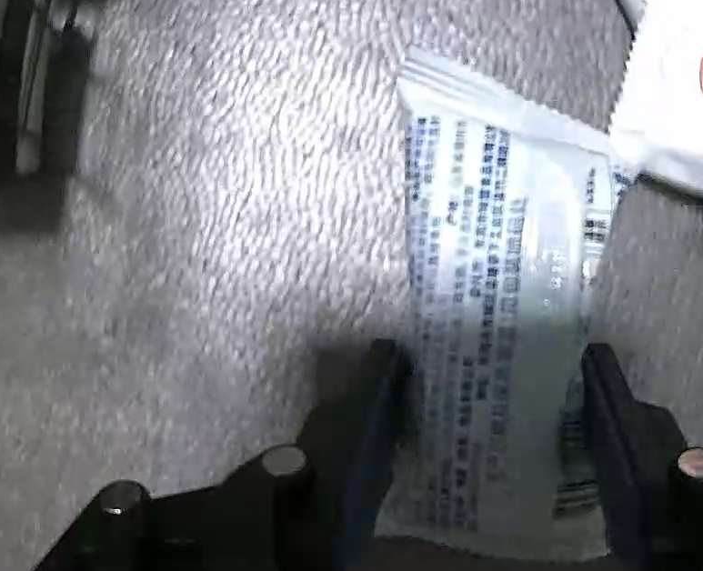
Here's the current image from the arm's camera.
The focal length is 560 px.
closer to camera (the spot at pixel (678, 407) vs the spot at pixel (372, 435))	The spot at pixel (372, 435).
sensor-to-spot at pixel (388, 12) distance	141 millimeters.
depth to the spot at pixel (462, 44)	140 millimeters.
